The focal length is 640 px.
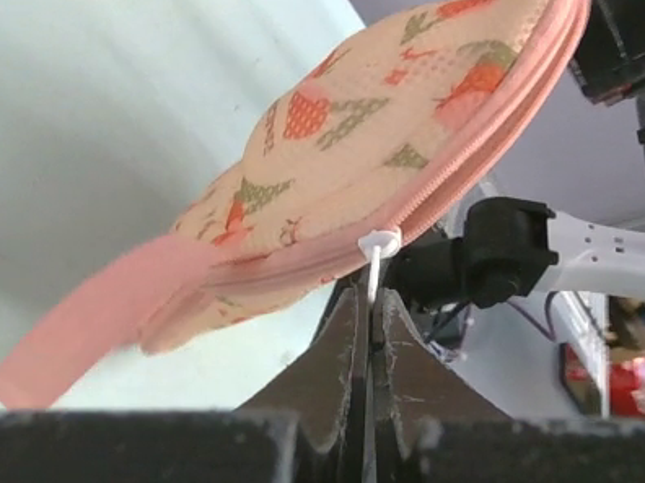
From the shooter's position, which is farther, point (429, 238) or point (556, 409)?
point (556, 409)

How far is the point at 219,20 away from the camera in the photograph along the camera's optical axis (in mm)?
532

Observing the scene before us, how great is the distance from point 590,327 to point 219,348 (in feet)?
2.662

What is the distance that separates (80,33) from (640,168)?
2.341 feet

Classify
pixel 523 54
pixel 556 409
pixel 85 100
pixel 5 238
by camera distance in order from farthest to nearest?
pixel 556 409
pixel 85 100
pixel 5 238
pixel 523 54

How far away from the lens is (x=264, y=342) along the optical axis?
473 mm

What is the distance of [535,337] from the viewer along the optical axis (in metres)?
0.861

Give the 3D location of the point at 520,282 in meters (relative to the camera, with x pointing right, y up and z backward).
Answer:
(0.174, -0.036, -0.547)

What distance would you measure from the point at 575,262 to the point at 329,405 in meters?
0.499

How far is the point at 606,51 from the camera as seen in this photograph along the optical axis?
0.281 m

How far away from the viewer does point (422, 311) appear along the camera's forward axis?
2.043 ft

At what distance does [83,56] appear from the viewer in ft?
1.376

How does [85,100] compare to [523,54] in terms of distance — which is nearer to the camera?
[523,54]

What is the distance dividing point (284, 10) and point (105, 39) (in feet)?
0.725

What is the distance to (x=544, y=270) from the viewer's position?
53.3cm

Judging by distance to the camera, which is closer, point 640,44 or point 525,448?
point 525,448

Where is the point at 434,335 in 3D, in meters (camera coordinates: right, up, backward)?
(0.113, -0.095, -0.635)

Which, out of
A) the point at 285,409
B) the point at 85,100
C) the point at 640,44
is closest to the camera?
the point at 285,409

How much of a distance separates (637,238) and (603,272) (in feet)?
0.165

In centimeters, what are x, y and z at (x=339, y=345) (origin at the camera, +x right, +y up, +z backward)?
(0.3, -1.7, -10.7)

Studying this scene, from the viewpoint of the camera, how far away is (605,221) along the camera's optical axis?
90.3cm

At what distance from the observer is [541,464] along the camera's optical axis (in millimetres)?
33

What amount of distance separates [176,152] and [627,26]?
0.999ft
